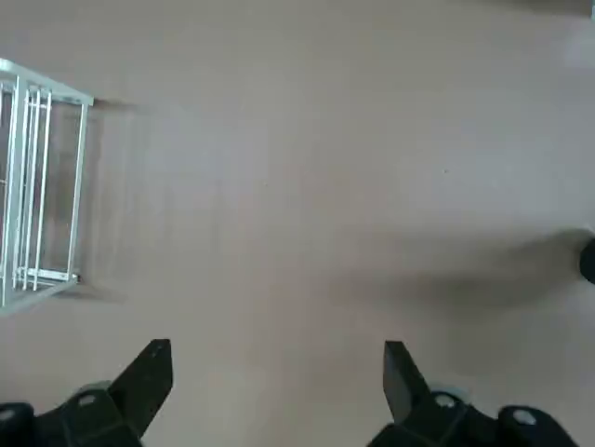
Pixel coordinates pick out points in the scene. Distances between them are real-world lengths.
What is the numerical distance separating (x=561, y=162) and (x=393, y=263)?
0.33 metres

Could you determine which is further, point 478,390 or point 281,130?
point 478,390

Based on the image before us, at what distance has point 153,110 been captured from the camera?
1.942ft

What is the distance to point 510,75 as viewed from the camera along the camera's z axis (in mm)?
589

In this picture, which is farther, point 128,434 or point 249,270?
point 249,270

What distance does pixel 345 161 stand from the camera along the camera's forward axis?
0.60 metres

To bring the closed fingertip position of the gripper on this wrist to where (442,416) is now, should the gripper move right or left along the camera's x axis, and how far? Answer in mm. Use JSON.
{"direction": "right", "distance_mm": 44}

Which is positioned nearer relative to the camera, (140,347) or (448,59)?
(448,59)

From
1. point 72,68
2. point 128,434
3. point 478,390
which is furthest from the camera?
point 478,390

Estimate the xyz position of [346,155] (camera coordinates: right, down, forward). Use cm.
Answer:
(7.8, -12.2, 60.1)

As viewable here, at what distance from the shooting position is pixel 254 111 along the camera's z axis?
59.3 centimetres

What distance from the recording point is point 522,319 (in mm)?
629

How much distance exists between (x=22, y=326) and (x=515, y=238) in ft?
2.86

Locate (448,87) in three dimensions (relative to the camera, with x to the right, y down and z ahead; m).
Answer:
(0.246, -0.233, 0.590)

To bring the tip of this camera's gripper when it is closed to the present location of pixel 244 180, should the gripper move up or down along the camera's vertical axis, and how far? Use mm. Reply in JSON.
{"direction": "up", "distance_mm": 132}

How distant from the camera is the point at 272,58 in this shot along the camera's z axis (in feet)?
1.92

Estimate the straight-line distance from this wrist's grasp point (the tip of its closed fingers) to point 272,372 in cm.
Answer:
52.4

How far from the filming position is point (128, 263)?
618 millimetres

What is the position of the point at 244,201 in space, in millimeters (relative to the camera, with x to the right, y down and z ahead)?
(-91, -45, 608)

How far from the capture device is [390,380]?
14.0 centimetres

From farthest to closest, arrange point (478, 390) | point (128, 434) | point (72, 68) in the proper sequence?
point (478, 390)
point (72, 68)
point (128, 434)

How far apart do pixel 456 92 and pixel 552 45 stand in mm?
171

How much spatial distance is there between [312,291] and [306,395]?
18.9 cm

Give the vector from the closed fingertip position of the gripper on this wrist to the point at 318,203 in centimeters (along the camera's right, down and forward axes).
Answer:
(4.1, -9.3, 45.2)

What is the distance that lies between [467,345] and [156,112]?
66.6 cm

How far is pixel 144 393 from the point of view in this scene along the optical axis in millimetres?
118

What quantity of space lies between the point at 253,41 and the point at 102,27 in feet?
0.80
